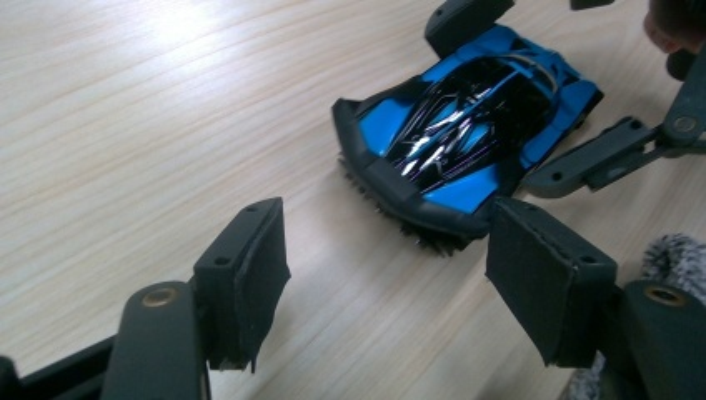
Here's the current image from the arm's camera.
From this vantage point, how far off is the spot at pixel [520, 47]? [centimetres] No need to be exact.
It's 16 centimetres away.
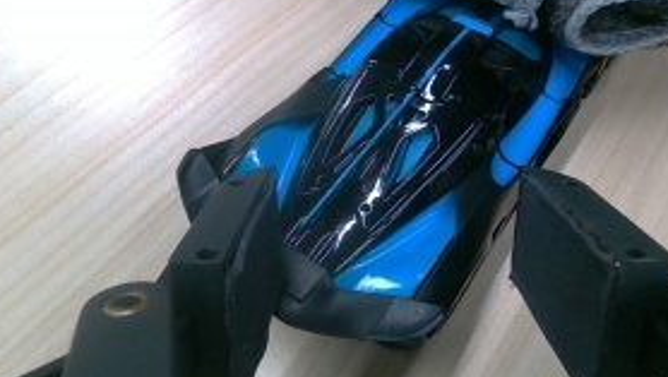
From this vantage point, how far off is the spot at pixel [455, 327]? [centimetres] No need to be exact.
It's 13 centimetres away.
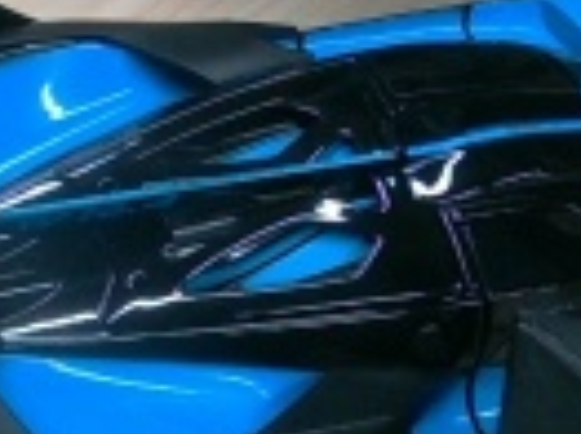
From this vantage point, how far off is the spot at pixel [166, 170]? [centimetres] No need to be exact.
It's 9 centimetres away.
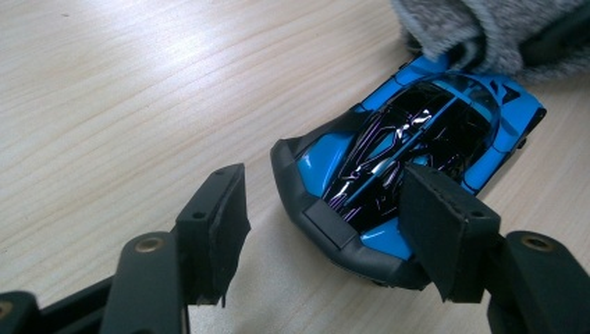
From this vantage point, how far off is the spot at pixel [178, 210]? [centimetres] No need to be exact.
It's 13 centimetres away.
